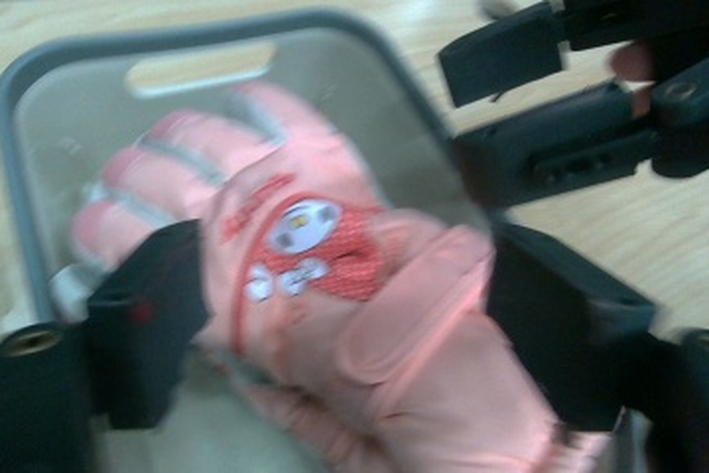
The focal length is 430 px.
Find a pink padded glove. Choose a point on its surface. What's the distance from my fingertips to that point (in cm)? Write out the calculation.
Where the fingertips would meet: at (343, 265), depth ≈ 11.4 cm
Pink padded glove: at (345, 282), depth ≈ 13.0 cm
Ahead = object depth - fingertip depth = 13.0 - 11.4 = 1.6 cm
Right of the fingertips ≈ 0.2 cm
Down from the fingertips ≈ 0.6 cm
Total distance = √(ahead² + right² + down²) = √(1.6² + 0.2² + 0.6²) = 1.7 cm
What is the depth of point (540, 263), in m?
0.080
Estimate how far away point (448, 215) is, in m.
0.230
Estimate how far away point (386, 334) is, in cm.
12.5
